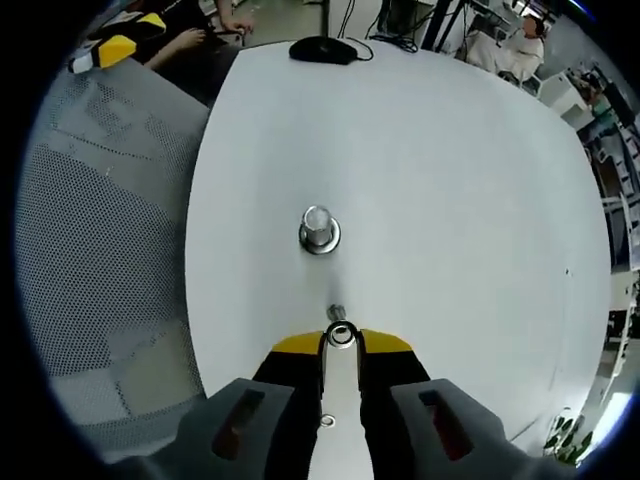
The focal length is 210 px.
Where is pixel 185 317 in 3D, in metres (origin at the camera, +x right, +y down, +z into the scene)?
(-0.186, 0.098, 0.204)

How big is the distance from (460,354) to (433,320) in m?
0.063

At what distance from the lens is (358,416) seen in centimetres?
16.7

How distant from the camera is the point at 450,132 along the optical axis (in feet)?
0.762

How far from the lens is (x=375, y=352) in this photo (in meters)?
0.082

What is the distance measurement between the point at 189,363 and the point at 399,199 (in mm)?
319

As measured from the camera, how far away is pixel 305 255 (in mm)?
195

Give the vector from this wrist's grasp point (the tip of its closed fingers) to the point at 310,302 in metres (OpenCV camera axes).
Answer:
(-0.032, 0.002, 0.060)

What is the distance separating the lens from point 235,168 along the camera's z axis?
0.210m

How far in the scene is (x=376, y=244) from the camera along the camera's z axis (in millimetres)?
200

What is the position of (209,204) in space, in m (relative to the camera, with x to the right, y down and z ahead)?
(-0.136, -0.039, 0.202)

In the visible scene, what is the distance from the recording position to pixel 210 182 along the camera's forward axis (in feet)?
0.678

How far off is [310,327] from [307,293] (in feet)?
0.107

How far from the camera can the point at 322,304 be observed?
0.617ft

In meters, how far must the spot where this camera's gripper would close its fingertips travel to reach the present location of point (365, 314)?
0.064

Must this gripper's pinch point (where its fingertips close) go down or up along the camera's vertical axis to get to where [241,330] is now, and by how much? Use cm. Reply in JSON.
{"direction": "down", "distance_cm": 3.4}

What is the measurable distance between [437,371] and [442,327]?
53mm

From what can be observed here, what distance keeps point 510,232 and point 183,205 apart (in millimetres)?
432

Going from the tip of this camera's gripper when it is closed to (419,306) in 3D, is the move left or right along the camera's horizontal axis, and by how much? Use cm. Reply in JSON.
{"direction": "right", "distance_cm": 7.4}

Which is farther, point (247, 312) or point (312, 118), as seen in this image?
point (312, 118)

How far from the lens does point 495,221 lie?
0.694 feet

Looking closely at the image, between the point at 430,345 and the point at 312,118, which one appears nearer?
the point at 430,345

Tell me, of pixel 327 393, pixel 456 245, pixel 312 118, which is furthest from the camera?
pixel 312 118

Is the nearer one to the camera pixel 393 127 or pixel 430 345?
pixel 430 345

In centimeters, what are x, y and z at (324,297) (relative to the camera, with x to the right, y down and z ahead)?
(-0.8, 5.3, 18.9)

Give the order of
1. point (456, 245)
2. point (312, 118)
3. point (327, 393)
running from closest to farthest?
point (327, 393), point (456, 245), point (312, 118)

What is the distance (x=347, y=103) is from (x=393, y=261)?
20.4 cm
